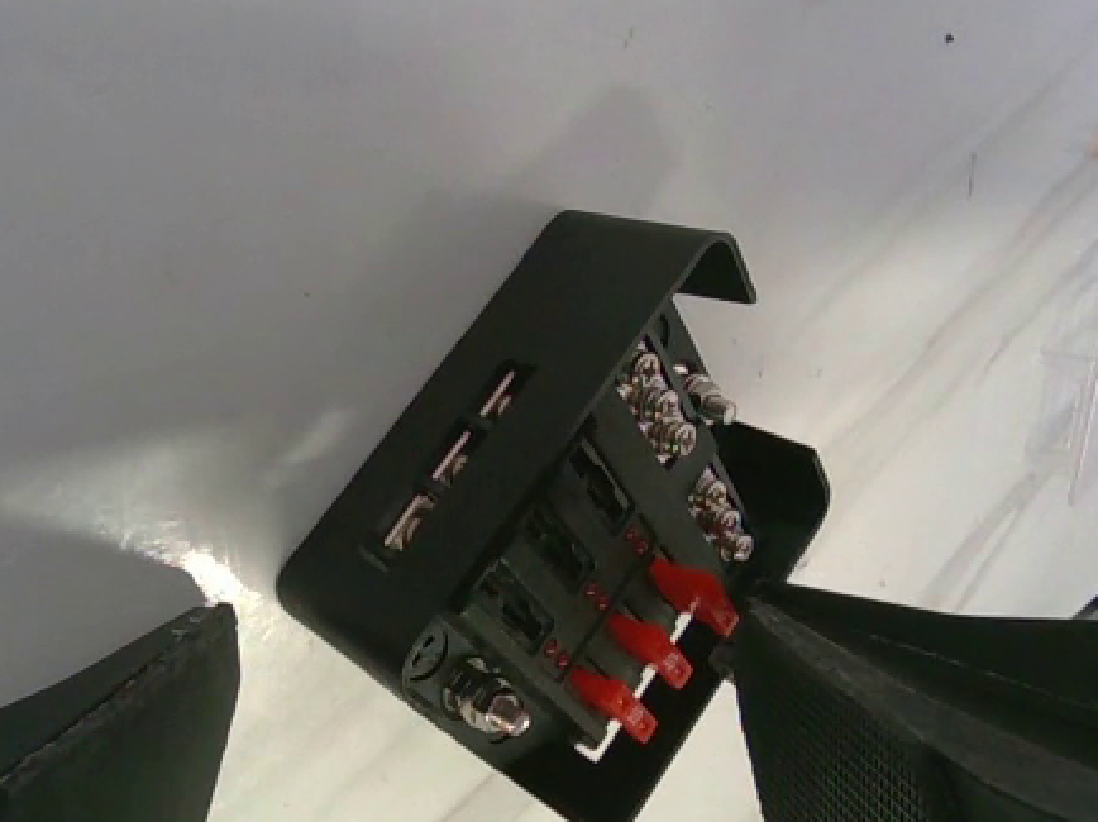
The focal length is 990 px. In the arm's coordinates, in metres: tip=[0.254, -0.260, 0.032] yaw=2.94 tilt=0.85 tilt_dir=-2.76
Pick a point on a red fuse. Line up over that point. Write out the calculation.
Red fuse: pixel (643, 638)
Where the gripper would land: (445, 616)
Gap right in the image ≈ 0.048 m
Gap up in the image ≈ -0.025 m
Image right, in the arm's axes = (cos(yaw), sin(yaw)) = (cos(2.94), sin(2.94)) = (-0.980, 0.200)
Image up, in the arm's axes = (-sin(yaw), cos(yaw)) = (-0.200, -0.980)
Move = gap right × image right + gap up × image up = 0.048 × (-0.980, 0.200) + (-0.025) × (-0.200, -0.980) = (-0.042, 0.034) m
Goal = tip + move = (0.254, -0.260) + (-0.042, 0.034) = (0.212, -0.226) m
Length of the move = √((-0.042)² + 0.034²) = 0.054 m
Already lined up (within 0.02 m)? 0.054 ≥ 0.02, so no
